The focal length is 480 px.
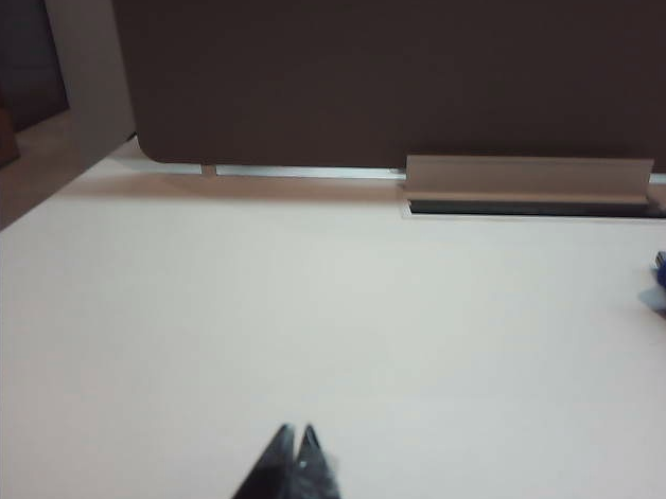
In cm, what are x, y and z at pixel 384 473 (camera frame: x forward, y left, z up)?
(30.3, -3.2, -14.1)

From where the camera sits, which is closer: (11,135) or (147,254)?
(147,254)

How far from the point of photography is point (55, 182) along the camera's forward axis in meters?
2.73

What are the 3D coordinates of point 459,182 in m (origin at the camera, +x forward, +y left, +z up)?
(0.737, -0.195, 0.103)

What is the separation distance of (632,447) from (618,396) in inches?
1.93

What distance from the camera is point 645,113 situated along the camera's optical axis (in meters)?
0.70

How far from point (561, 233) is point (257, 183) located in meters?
0.45

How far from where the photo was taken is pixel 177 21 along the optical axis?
2.206 ft

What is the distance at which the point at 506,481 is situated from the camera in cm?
29.8

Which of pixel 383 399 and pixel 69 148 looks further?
pixel 69 148

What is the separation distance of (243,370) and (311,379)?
0.182ft

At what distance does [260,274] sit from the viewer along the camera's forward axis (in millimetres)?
518

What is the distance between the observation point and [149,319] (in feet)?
1.47

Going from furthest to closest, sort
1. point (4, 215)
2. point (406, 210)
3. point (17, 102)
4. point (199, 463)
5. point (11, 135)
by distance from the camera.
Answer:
point (17, 102) > point (11, 135) > point (4, 215) > point (406, 210) > point (199, 463)

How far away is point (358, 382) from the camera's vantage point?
0.37m

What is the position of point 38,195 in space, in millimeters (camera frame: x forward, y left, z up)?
(2552, 1528, 281)

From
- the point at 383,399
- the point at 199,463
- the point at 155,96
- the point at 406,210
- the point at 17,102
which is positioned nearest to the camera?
the point at 199,463

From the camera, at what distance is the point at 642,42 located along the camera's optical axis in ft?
2.13

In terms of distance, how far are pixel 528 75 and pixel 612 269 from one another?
31.1 centimetres

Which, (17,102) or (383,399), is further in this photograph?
(17,102)

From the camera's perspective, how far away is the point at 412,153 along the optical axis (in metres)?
0.75

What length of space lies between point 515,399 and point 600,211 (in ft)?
1.45

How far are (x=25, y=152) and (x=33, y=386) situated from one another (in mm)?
3431
